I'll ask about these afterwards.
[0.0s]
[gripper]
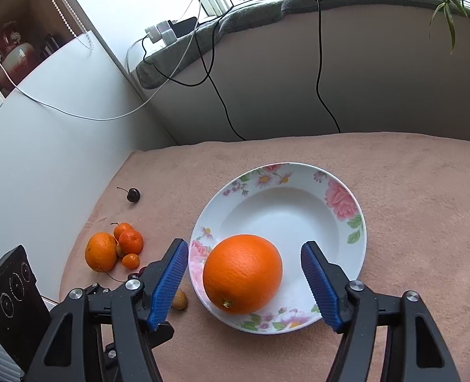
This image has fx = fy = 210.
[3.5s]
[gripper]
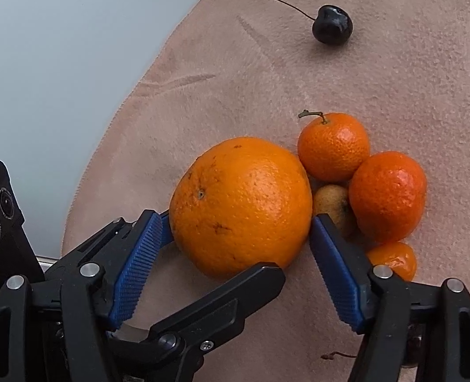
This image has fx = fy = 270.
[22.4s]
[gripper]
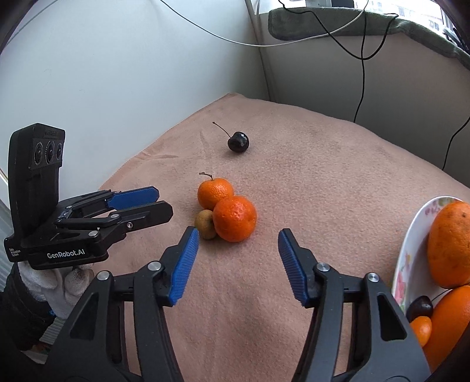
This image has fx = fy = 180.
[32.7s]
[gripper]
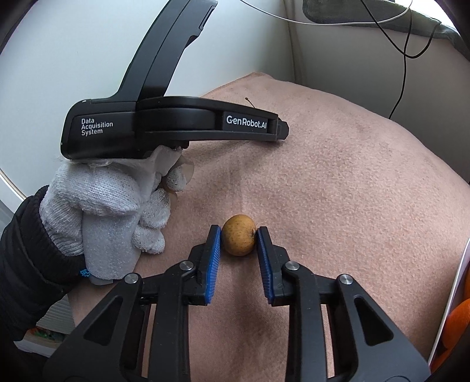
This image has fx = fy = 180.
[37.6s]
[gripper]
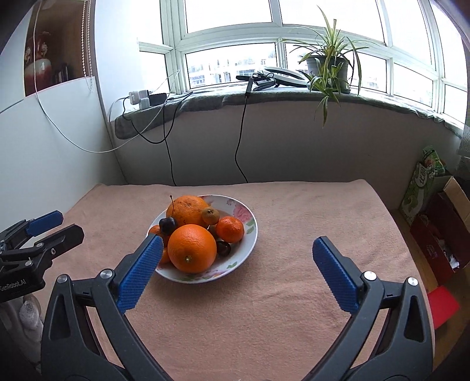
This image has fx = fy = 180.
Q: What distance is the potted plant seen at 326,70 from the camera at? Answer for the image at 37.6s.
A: It's about 0.318 metres away.
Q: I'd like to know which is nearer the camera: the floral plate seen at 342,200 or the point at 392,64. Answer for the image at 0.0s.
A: The floral plate seen at 342,200, I think.
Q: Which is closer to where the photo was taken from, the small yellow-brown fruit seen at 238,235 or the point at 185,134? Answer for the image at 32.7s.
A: Should be the point at 185,134.
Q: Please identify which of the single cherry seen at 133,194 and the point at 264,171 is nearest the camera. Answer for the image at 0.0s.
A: The nearer one is the point at 264,171.
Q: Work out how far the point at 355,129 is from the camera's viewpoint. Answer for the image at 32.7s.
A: Estimated at 0.167 metres.
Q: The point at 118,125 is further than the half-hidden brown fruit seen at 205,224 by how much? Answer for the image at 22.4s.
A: Around 0.089 metres, I think.
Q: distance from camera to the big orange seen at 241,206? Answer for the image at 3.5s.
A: Estimated at 0.105 metres.
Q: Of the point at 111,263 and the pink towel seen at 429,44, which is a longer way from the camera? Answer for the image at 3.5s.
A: That would be the pink towel seen at 429,44.
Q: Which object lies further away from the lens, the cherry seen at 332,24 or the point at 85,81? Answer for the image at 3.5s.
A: The point at 85,81, it's more distant.
